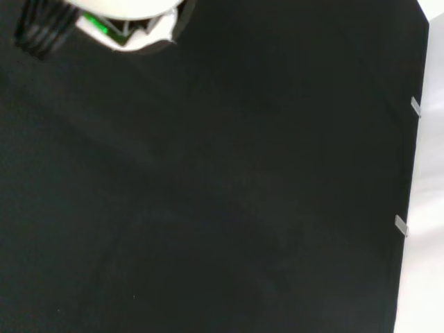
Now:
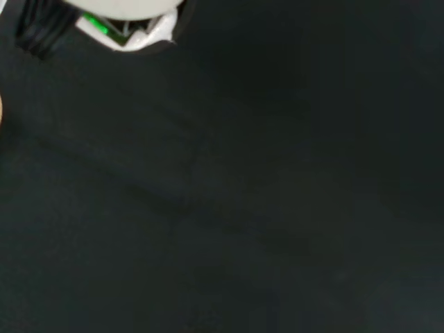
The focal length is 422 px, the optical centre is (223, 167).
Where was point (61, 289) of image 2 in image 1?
[19, 245]
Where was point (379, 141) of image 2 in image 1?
[335, 144]
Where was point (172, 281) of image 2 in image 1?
[129, 251]
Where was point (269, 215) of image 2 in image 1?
[228, 199]
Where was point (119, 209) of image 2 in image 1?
[87, 173]
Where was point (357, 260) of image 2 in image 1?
[299, 252]
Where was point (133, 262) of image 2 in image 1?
[94, 227]
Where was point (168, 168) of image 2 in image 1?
[141, 139]
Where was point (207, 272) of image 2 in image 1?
[163, 246]
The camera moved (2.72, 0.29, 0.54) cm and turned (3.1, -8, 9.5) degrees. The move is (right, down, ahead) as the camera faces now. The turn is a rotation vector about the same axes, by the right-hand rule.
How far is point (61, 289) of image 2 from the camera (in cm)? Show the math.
Match in image 1: (19, 245)
Lens distortion: small
Without the rotation = (19, 245) rotated by (-3.1, 8, -9.5) degrees = (102, 291)
Disparity in x = 102 - 61 = 41 px
Pixels from centre = 102 - 223 = -121 px
Depth = (focal length * move right - pixels from centre * move ahead) / disparity = (422 * 2.72 - (-121) * 0.54) / 41 = (1147.84 - (-65.34)) / 41 = 1213.18 / 41 = 29.6 cm
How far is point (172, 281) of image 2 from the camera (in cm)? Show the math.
Match in image 1: (129, 251)
Lens distortion: small
Without the rotation = (129, 251) rotated by (-3.1, 8, -9.5) degrees = (205, 283)
Disparity in x = 205 - 172 = 33 px
Pixels from centre = 205 - 223 = -18 px
Depth = (focal length * move right - pixels from centre * move ahead) / disparity = (422 * 2.72 - (-18) * 0.54) / 33 = (1147.84 - (-9.72)) / 33 = 1157.56 / 33 = 35.1 cm
